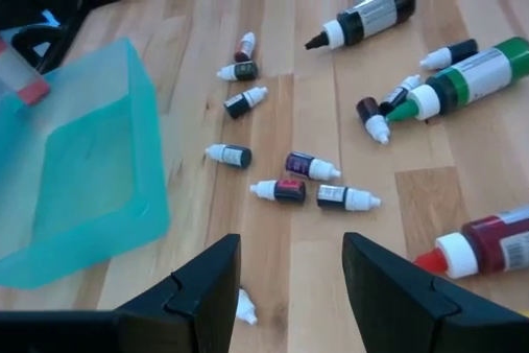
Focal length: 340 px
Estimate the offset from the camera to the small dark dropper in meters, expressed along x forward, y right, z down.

[0.364, 0.061, -0.162]

